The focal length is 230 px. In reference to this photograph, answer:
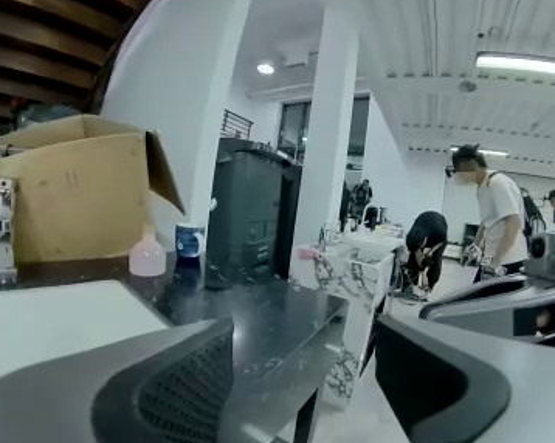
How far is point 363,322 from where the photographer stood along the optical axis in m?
0.994

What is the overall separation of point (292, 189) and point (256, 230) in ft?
1.970

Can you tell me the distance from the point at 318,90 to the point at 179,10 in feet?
3.713

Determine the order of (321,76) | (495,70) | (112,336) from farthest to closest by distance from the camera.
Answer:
(495,70) → (321,76) → (112,336)

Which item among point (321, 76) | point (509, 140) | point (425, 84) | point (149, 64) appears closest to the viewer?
point (149, 64)

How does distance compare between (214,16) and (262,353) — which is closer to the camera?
(262,353)

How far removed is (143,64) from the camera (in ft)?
4.525

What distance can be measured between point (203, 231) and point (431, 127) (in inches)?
209.84

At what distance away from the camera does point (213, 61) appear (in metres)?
0.895

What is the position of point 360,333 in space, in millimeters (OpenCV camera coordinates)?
(375, 533, 1003)

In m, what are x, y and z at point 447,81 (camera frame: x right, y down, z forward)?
(2.245, -1.875, 2.326)

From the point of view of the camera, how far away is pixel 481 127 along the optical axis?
335.4 cm

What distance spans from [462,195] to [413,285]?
12.898ft

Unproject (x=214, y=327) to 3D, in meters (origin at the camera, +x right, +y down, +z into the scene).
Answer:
(-0.025, 0.042, 0.090)

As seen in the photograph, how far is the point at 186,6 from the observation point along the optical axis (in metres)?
1.110

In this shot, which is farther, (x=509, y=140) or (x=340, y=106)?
(x=509, y=140)

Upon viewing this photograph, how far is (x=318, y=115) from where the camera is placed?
5.086 ft

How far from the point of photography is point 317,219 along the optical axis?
156.7cm

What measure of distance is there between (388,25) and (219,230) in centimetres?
254.2

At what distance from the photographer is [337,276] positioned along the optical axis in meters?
1.066

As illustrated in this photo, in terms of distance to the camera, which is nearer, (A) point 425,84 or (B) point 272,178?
(B) point 272,178

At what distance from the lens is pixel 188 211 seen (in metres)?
0.955

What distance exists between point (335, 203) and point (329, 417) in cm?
129.4
